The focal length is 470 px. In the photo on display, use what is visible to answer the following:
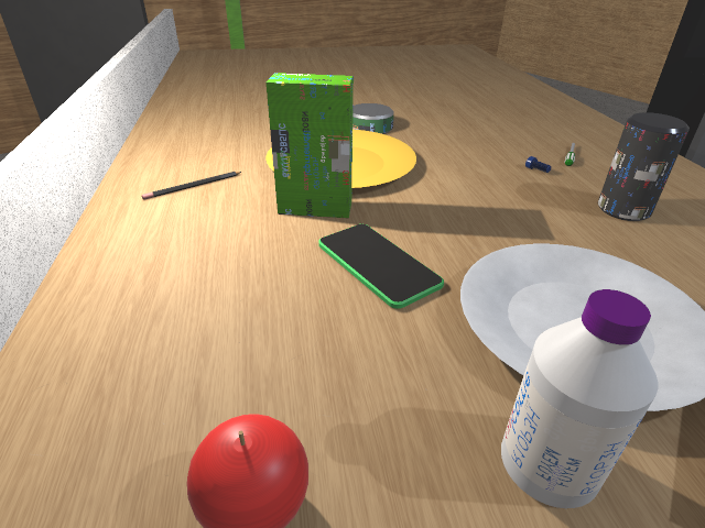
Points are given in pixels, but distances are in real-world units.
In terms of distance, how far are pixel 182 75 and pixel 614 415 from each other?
1.212 meters

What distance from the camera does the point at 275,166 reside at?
57.2 centimetres

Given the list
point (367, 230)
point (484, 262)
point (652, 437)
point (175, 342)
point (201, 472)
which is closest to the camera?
point (201, 472)

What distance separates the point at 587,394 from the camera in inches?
9.85

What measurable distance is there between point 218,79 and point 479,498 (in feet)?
3.630

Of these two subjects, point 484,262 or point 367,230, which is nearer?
point 484,262

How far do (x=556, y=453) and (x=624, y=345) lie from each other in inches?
3.11

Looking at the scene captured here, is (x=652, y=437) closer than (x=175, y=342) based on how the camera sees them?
Yes

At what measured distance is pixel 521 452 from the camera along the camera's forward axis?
0.993ft

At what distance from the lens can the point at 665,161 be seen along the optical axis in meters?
0.557

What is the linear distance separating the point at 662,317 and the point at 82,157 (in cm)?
69.8

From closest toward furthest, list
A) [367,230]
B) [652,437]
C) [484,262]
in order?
[652,437] < [484,262] < [367,230]

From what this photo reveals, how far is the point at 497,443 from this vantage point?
342 millimetres

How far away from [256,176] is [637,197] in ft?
1.684

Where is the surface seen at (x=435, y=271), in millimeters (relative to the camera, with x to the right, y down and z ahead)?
(91, 8, 514)

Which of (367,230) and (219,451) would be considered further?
(367,230)

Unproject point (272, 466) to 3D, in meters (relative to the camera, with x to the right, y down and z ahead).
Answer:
(-0.044, 0.112, 0.260)

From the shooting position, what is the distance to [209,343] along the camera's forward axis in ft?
1.378

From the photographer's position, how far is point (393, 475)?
32.1 cm

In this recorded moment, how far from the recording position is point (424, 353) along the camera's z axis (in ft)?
1.358

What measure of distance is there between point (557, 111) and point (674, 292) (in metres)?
0.632

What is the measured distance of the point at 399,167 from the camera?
27.79 inches

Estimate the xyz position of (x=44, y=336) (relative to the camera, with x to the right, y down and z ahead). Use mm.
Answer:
(-278, 65, 425)
